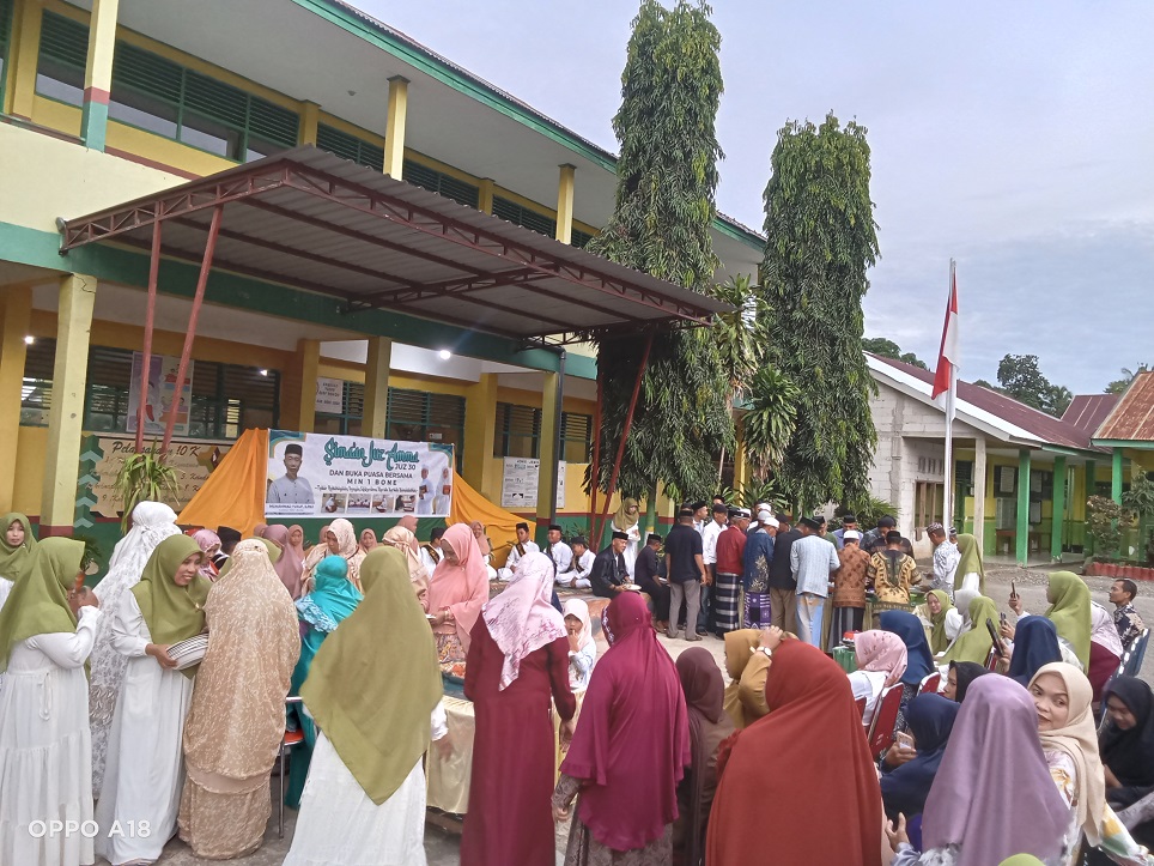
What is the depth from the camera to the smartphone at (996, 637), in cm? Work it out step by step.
Opposite edges: (987, 619), (1002, 655)
Physical span across the line of sight ≈ 17.3 cm
Span in the image = √((1002 - 987)² + (655 - 619)²) = 39 px
Focal length ≈ 900 px
Distance = focal length · physical span / span in the image = 900 · 17.3 / 39 = 399.2 cm
